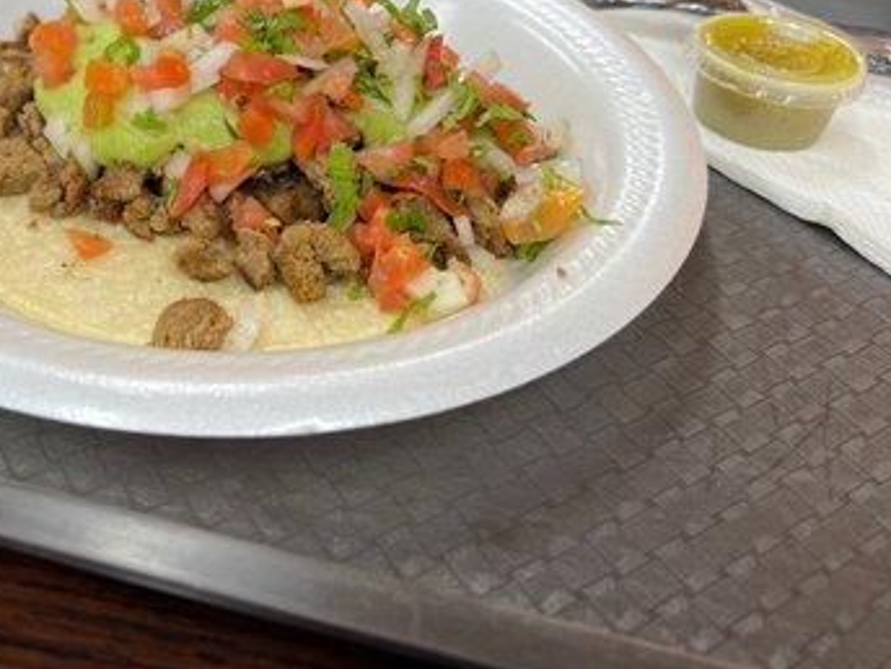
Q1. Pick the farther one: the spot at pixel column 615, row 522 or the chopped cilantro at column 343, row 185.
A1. the chopped cilantro at column 343, row 185

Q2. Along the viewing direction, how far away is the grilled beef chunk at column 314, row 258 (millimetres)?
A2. 372 mm

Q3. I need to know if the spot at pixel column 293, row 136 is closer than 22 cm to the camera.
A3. no

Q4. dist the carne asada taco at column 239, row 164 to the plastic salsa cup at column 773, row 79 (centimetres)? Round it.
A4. 14 cm

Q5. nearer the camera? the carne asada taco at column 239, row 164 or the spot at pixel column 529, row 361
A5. the spot at pixel column 529, row 361

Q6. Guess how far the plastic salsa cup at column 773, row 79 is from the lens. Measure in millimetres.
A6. 407 mm

